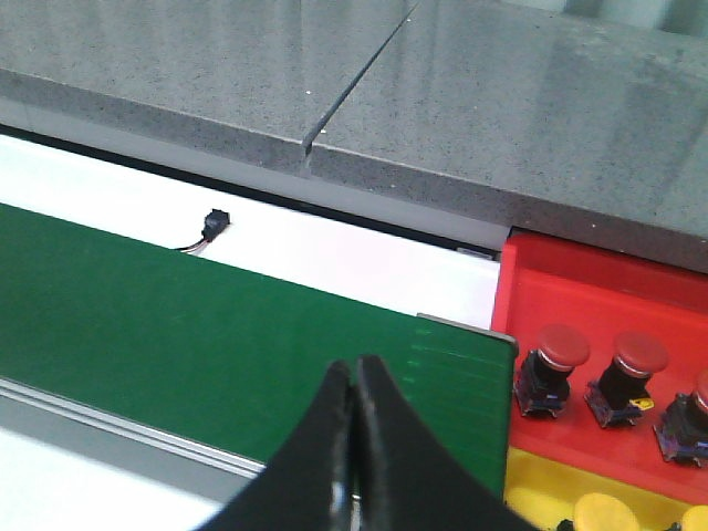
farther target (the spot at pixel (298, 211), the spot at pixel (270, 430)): spot at pixel (298, 211)
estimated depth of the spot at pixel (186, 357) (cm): 37.6
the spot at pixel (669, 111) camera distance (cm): 70.3
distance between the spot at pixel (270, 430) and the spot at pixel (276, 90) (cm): 43.4
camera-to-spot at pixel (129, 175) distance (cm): 64.9
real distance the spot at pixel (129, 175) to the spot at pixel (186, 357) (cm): 35.1
